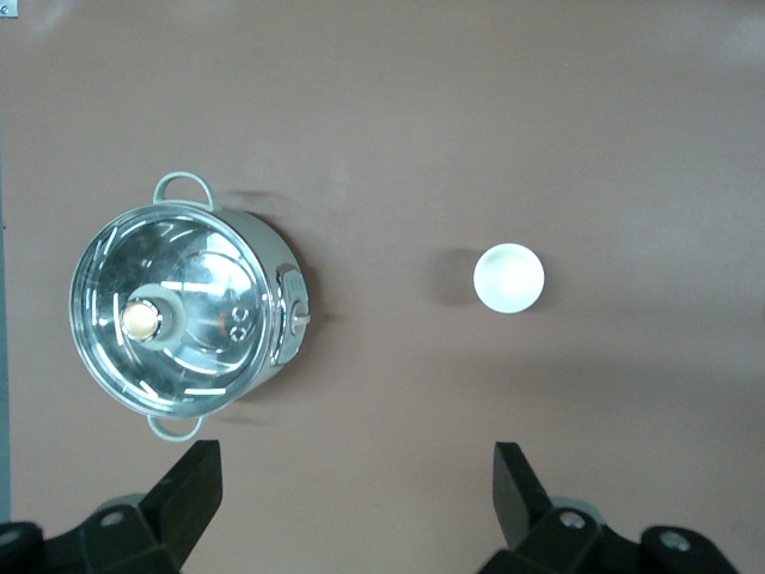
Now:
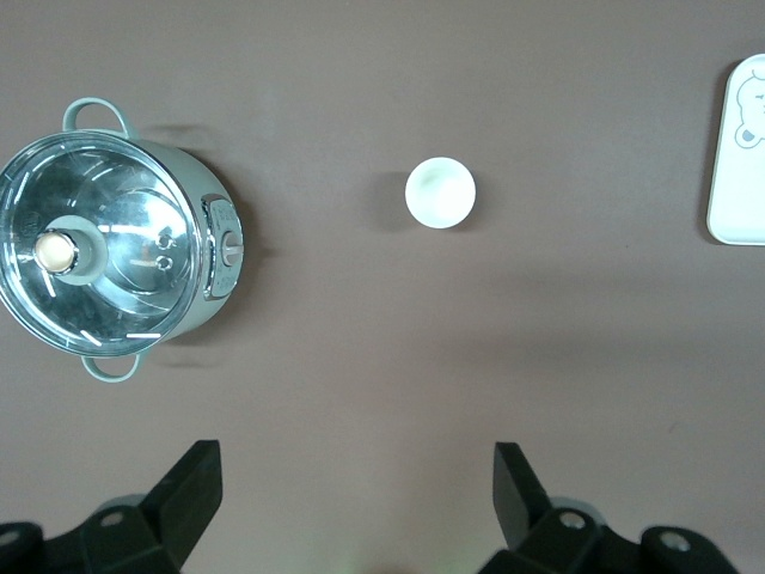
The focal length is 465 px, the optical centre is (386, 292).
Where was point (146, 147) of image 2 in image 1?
[227, 219]
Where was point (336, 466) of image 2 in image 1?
[380, 535]
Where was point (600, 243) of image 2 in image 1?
[664, 330]
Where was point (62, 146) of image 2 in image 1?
[151, 215]
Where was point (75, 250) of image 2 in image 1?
[159, 319]
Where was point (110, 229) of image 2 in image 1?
[182, 287]
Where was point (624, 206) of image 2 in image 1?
[690, 294]
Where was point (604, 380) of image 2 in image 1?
[662, 470]
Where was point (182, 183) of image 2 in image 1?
[259, 255]
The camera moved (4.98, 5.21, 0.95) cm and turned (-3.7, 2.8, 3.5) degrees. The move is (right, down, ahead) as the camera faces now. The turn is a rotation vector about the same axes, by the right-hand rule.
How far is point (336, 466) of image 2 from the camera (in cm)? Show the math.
Match in image 1: (380, 535)
Lens distortion: small
Without the rotation = (380, 535) rotated by (3.7, -2.8, -3.5) degrees = (371, 499)
Parallax in x = 371 - 336 = 35 px
Pixels from centre = 371 - 386 = -15 px
Depth = (focal length × move right - pixels from centre × move ahead) / parallax = (465 × 4.98 - (-15) × 0.95) / 35 = (2315.7 - (-14.25)) / 35 = 2329.95 / 35 = 66.6 cm
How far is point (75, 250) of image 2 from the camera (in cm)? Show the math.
Match in image 1: (159, 319)
Lens distortion: small
Without the rotation = (159, 319) rotated by (3.7, -2.8, -3.5) degrees = (132, 304)
Parallax in x = 132 - 75 = 57 px
Pixels from centre = 132 - 386 = -254 px
Depth = (focal length × move right - pixels from centre × move ahead) / parallax = (465 × 4.98 - (-254) × 0.95) / 57 = (2315.7 - (-241.3)) / 57 = 2557 / 57 = 44.9 cm
